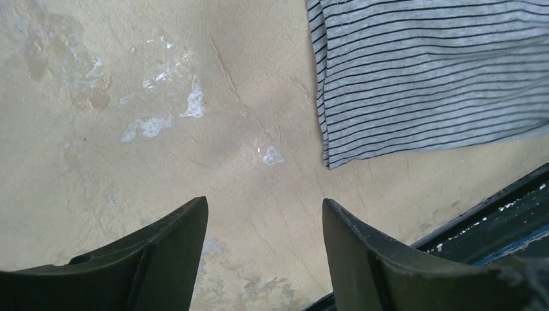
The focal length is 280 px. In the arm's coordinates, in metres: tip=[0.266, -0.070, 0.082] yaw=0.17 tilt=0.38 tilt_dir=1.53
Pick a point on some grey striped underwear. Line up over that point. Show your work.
Grey striped underwear: pixel (433, 66)
Spot straight below the gripper: (260, 144)
Gap right in the image ≈ 0.125 m
Gap up in the image ≈ 0.059 m
Image right, in the arm's axes = (cos(yaw), sin(yaw)) = (cos(0.17), sin(0.17)) = (0.986, 0.169)
Image up, in the arm's axes = (-sin(yaw), cos(yaw)) = (-0.169, 0.986)
Move = gap right × image right + gap up × image up = 0.125 × (0.986, 0.169) + 0.059 × (-0.169, 0.986) = (0.113, 0.079) m
New position = tip + move = (0.266, -0.070) + (0.113, 0.079) = (0.379, 0.009) m
Distance to move = √(0.113² + 0.079²) = 0.138 m
Lined up before moving (within 0.02 m)? 0.138 ≥ 0.02, so no
